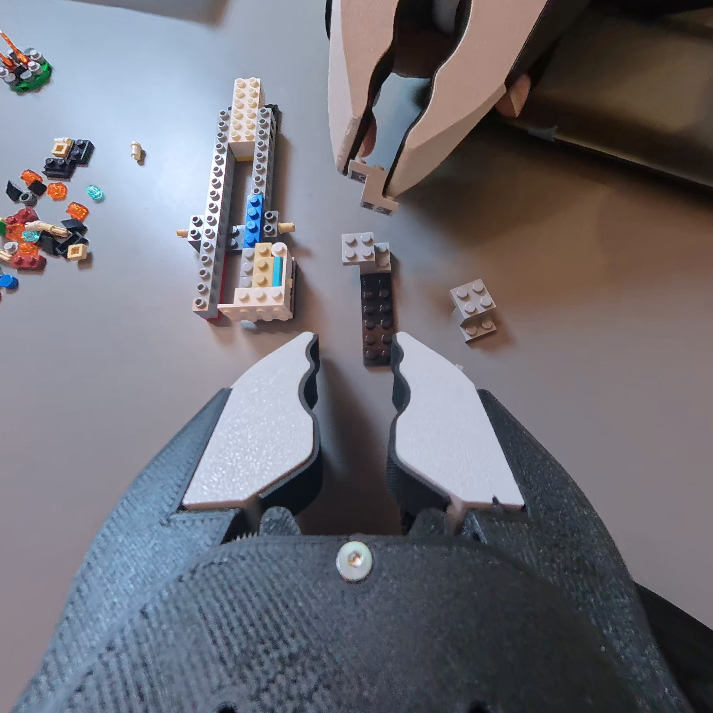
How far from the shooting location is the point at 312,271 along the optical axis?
0.164 meters

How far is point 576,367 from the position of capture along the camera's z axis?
14.2 centimetres

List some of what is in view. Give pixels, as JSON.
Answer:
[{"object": "long grey-beamed lego chassis", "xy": [239, 216]}]

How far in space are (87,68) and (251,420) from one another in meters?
0.307

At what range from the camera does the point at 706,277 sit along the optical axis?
0.489 feet

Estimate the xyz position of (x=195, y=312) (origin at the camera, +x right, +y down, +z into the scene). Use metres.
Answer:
(-0.081, -0.022, 0.150)

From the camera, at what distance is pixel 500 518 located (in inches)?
2.37

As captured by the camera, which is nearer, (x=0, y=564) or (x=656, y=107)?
(x=0, y=564)

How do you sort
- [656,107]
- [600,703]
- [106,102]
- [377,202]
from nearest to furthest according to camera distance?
[600,703] < [377,202] < [656,107] < [106,102]

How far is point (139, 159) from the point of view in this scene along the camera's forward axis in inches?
7.50

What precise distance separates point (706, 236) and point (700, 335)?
5.6 centimetres

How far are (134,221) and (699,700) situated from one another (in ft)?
1.045

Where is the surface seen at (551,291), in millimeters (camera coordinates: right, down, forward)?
(99, -33, 153)

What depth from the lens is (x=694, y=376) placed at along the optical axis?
0.451ft

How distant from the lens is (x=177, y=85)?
8.09 inches

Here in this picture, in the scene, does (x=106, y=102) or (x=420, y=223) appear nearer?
(x=420, y=223)

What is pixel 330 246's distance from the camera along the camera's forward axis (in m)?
0.167

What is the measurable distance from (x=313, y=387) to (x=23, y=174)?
0.243 metres
